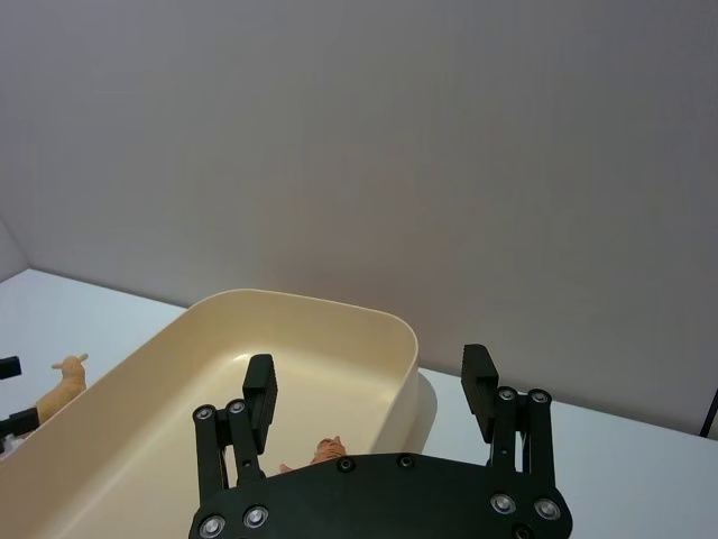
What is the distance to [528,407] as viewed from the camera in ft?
0.478

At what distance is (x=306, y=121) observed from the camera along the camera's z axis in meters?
0.342

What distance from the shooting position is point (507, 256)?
32.9 cm

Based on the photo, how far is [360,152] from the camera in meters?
0.336

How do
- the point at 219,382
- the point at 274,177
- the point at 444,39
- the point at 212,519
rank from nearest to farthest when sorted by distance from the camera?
the point at 212,519 → the point at 444,39 → the point at 274,177 → the point at 219,382

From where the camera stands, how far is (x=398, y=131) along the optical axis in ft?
1.031

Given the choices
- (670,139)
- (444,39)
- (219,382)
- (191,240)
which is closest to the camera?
(670,139)

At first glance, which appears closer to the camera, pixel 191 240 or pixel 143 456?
pixel 143 456

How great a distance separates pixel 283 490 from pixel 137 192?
0.468 meters

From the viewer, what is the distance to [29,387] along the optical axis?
1.640 ft

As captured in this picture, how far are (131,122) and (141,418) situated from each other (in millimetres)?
282

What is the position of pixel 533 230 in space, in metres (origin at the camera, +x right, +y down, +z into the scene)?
(0.123, -0.027, 0.308)

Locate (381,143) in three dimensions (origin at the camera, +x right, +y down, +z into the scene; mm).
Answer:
(18, -93, 324)

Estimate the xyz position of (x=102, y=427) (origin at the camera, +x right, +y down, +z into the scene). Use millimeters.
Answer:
(-216, 133, 372)

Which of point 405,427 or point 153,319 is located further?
point 153,319

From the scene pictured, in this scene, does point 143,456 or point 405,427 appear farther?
point 143,456

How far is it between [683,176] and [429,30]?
6.79 inches

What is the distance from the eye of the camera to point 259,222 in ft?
1.409

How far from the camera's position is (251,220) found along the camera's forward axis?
1.422 feet

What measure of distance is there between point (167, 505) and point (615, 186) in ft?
1.306

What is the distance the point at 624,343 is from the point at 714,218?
0.373 ft

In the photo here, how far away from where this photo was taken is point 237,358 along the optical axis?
0.475 metres

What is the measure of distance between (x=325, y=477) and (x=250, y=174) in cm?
32.9
